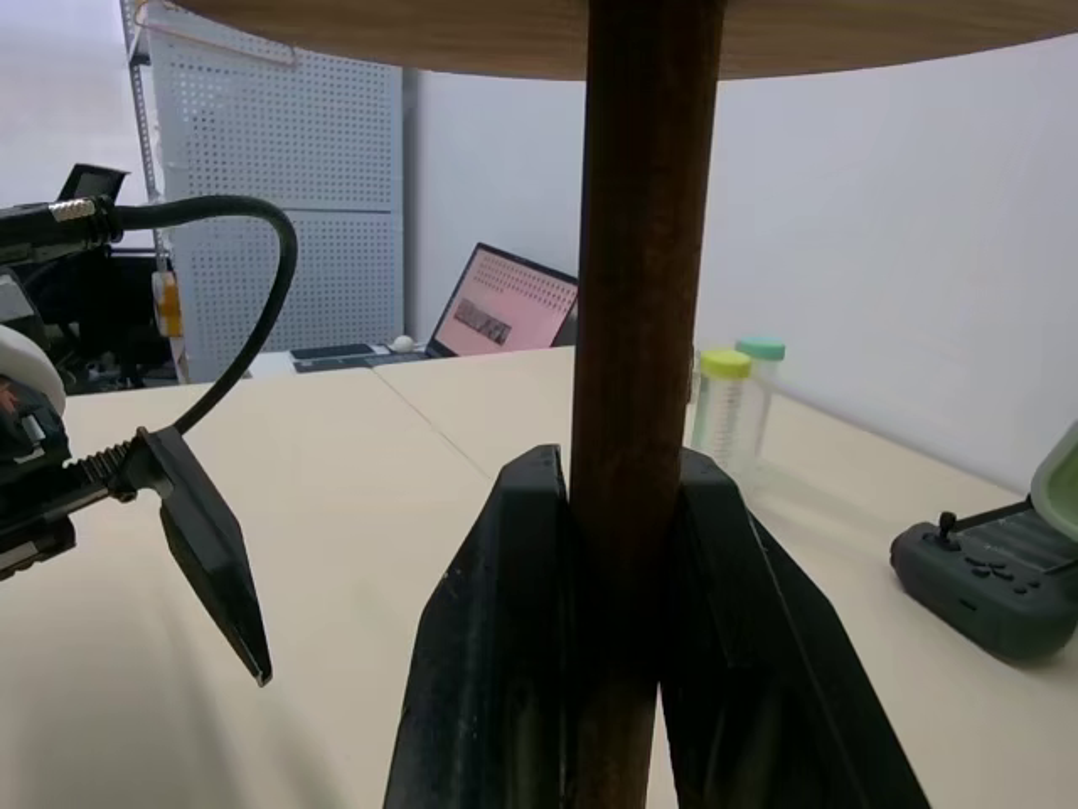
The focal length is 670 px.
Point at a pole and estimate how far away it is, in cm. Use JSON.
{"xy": [652, 49], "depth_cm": 6.6}
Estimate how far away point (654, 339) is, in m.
0.068
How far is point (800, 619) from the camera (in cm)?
6.1
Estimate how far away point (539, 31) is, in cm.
8.4
